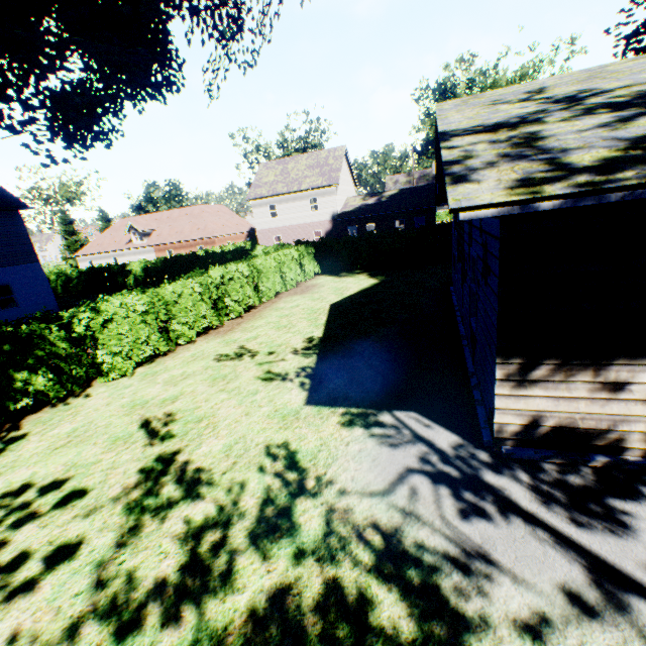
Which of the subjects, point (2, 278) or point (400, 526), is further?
point (2, 278)

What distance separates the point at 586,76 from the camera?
20.3 ft

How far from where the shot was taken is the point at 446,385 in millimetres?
6809

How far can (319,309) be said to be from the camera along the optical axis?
1395 centimetres

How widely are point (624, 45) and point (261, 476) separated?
94.5ft

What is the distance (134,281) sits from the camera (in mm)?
29500

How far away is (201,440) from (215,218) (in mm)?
43615

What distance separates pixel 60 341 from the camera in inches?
328

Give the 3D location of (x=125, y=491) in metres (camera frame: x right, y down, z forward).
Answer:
(-3.13, 2.67, 5.13)

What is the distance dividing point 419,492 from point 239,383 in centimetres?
522

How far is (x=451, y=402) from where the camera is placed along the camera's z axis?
6.20 metres

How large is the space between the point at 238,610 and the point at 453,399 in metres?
4.76

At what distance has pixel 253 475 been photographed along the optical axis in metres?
5.06

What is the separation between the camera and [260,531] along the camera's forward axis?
13.5ft

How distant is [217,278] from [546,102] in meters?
11.6

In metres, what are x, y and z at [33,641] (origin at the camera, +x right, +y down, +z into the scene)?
(-2.94, 3.23, 3.28)

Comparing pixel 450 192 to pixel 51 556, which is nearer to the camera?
pixel 450 192

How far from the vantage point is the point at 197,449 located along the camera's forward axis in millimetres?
5879

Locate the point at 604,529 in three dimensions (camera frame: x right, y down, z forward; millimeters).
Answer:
(3104, 2279, 3566)

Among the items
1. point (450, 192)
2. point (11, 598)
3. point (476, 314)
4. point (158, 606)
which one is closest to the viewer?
point (450, 192)

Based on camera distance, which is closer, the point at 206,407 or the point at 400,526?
the point at 400,526

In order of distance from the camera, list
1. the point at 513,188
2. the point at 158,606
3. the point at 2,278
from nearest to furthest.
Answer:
the point at 513,188
the point at 158,606
the point at 2,278

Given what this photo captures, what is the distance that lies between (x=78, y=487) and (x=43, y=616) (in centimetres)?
219
